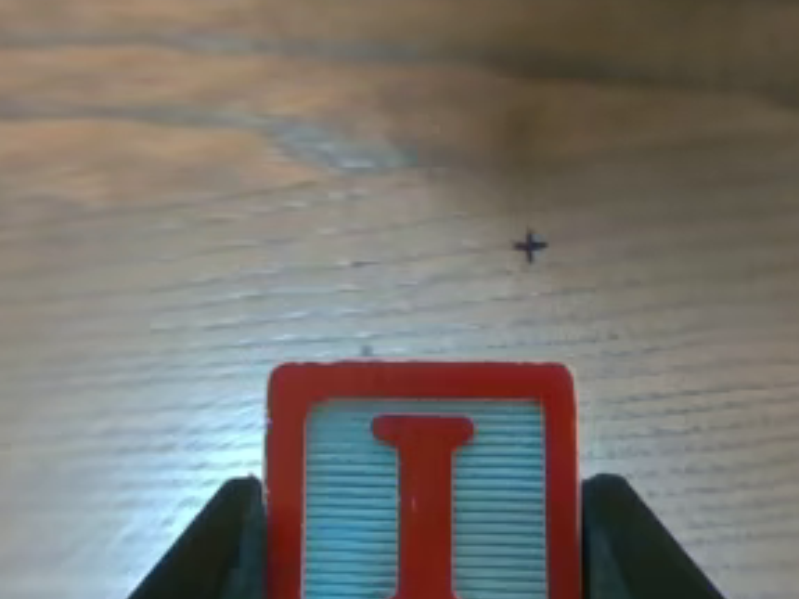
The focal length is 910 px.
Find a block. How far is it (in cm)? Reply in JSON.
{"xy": [421, 447], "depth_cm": 8.2}
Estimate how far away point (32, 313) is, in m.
0.186
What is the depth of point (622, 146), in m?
0.170
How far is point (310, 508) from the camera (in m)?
0.084
